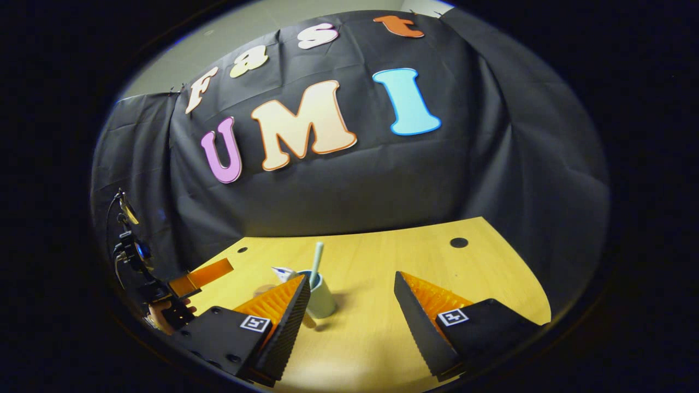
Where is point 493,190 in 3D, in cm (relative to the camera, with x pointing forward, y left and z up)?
(47.0, -51.5, 4.9)

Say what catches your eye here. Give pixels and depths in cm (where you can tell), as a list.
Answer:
- cup (324, 302): 26.2 cm
- round coaster (265, 288)
- upright toothbrush (317, 261)

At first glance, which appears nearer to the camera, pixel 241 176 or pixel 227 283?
pixel 227 283

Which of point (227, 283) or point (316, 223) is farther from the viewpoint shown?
point (316, 223)

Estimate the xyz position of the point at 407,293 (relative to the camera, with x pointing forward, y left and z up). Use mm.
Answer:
(108, -43, -76)

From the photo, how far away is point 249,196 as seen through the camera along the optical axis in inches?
26.91

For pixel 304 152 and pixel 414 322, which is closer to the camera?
pixel 414 322

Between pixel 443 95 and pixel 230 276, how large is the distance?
1022 mm

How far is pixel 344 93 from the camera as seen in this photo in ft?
1.64

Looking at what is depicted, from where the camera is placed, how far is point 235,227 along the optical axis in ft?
2.57

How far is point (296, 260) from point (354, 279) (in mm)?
234

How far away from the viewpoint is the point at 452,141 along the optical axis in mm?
470

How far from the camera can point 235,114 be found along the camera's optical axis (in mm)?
558

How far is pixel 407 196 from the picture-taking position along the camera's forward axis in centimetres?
55.8

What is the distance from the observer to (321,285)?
0.868 ft

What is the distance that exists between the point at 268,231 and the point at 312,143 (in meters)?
0.48

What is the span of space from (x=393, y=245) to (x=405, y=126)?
1.368 ft

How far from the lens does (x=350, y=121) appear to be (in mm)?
528
